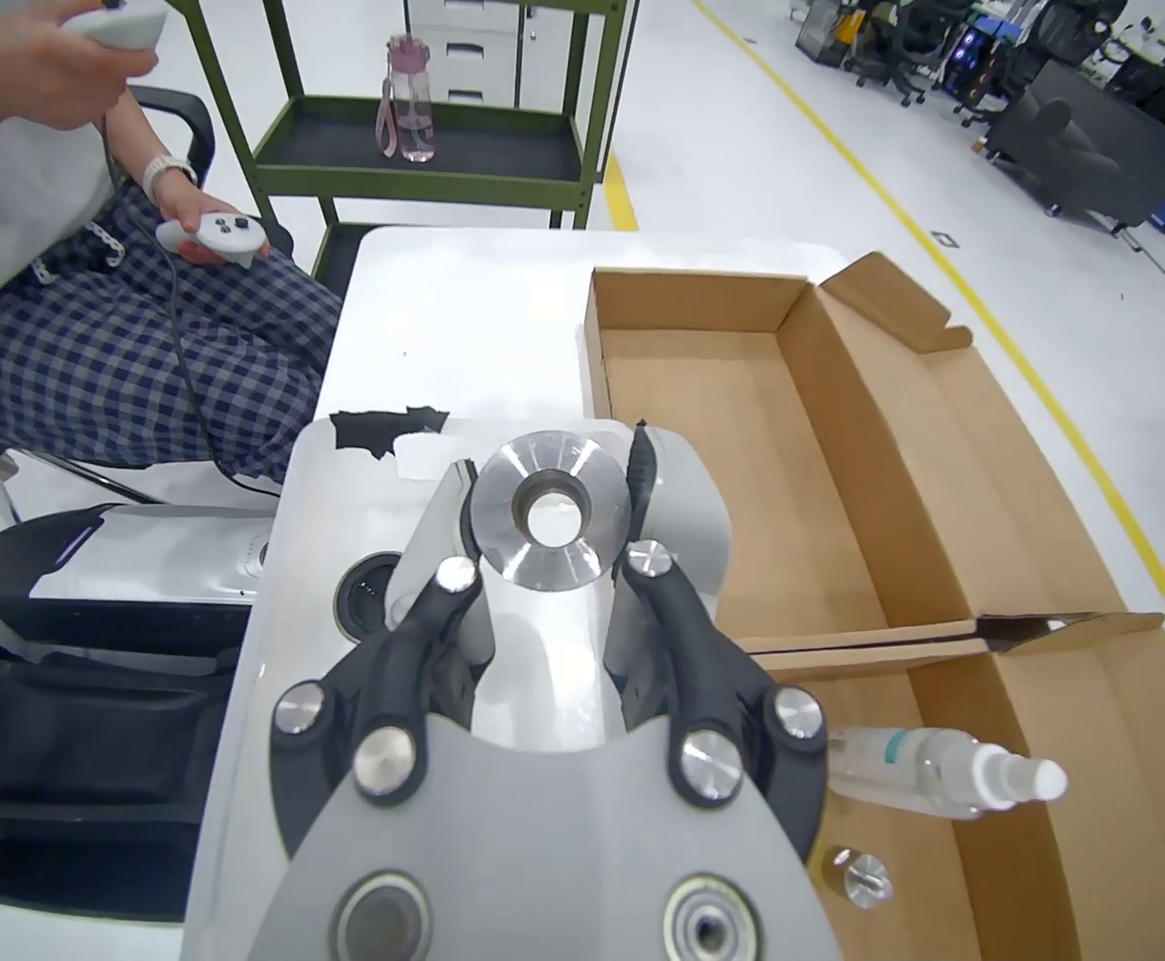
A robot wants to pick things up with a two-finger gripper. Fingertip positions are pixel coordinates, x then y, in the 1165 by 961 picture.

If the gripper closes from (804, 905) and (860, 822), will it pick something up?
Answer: Yes

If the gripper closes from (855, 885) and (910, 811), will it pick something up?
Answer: No

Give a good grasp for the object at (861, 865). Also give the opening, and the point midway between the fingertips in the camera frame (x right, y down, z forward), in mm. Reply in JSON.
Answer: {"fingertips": [[790, 888], [885, 843]], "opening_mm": 65, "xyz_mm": [151, 219, 217]}

